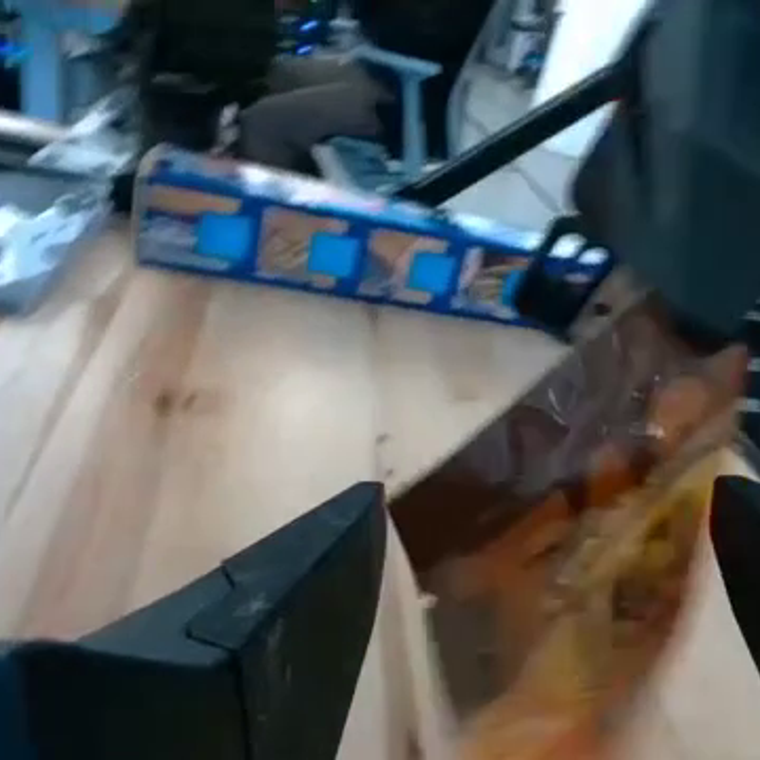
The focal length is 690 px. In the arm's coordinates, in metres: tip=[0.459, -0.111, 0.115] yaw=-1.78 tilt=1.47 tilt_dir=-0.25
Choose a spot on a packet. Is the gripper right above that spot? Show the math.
Packet: pixel (604, 507)
Where the gripper would land: (519, 566)
Gap right in the picture ≈ 0.011 m
Gap up in the picture ≈ 0.004 m
Picture right, in the arm's axes = (cos(yaw), sin(yaw)) = (cos(-1.78), sin(-1.78)) = (-0.208, -0.978)
Picture up, in the arm's axes = (-sin(yaw), cos(yaw)) = (0.978, -0.208)
Move = gap right · picture right + gap up · picture up = 0.011 · (-0.208, -0.978) + 0.004 · (0.978, -0.208) = (0.002, -0.012) m
New position = tip + move = (0.459, -0.111) + (0.002, -0.012) = (0.461, -0.123) m
Length of the move = √(0.002² + (-0.012)²) = 0.012 m
Lined up (within 0.02 m)? 0.012 < 0.02, so yes
